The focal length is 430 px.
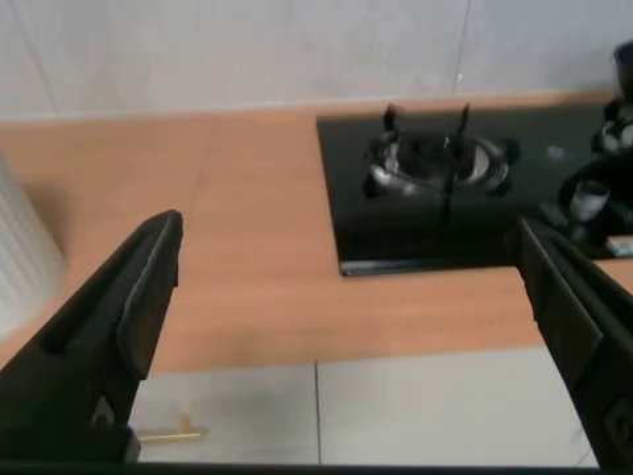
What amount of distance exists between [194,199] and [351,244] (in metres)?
0.24

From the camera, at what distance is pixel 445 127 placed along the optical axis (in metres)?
0.78

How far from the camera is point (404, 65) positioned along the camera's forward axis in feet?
2.80

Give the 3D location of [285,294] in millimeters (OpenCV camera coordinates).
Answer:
(-35, 63, 476)

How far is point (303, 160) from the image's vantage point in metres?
0.70

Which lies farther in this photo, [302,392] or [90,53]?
[90,53]

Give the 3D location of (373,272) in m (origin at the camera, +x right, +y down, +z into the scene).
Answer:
(0.066, 0.040, 0.501)

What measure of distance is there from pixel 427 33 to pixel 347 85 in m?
0.18

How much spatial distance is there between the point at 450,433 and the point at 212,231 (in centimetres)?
45.3

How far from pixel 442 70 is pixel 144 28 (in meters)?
0.57

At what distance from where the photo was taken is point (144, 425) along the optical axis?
1.650ft

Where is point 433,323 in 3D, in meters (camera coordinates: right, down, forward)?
(0.122, 0.090, 0.451)

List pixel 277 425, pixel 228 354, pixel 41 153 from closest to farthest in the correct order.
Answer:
pixel 228 354
pixel 277 425
pixel 41 153

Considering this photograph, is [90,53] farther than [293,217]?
Yes

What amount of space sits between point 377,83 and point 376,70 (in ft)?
0.09

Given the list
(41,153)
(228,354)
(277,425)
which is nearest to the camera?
(228,354)

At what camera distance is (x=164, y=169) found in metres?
0.69

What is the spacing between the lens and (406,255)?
1.715 feet

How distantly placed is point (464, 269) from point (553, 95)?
0.63m

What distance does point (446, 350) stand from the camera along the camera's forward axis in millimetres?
442

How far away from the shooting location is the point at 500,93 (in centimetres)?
91.3

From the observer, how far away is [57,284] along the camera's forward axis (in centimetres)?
48.6
